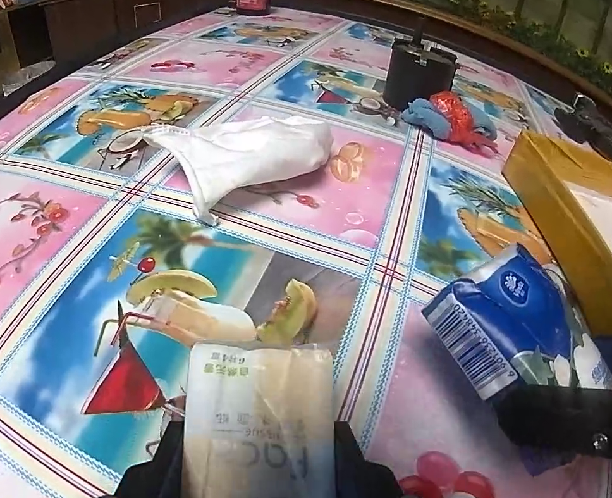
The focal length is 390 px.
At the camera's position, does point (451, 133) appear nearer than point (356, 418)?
No

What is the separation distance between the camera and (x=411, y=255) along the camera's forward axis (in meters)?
0.201

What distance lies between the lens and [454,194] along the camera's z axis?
25.2 cm

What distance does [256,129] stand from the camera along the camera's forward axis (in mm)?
218

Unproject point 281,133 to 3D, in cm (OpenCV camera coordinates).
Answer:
(-1.3, -6.6, 21.4)

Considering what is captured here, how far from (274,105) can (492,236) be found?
192 mm

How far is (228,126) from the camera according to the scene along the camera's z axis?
0.745 feet

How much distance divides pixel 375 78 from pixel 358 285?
297mm

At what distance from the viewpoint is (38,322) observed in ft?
0.466

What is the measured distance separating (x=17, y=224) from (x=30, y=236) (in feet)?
0.063

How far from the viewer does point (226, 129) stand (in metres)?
0.224

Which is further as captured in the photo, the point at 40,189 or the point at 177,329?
the point at 40,189

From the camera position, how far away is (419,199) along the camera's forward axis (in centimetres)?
24.0

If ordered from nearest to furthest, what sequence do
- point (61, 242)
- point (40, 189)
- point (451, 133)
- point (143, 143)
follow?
point (61, 242), point (40, 189), point (143, 143), point (451, 133)

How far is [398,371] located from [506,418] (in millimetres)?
55

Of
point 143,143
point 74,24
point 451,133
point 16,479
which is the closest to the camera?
point 16,479

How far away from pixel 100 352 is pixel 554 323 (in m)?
0.174

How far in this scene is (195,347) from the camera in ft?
0.378

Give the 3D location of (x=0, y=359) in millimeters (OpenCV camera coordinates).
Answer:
(-132, 41, 126)

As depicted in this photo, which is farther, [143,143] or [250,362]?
[143,143]

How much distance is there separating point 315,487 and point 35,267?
0.551 feet

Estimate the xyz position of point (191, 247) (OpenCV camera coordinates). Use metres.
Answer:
(-0.055, -0.002, 0.184)

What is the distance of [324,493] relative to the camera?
3.59 inches
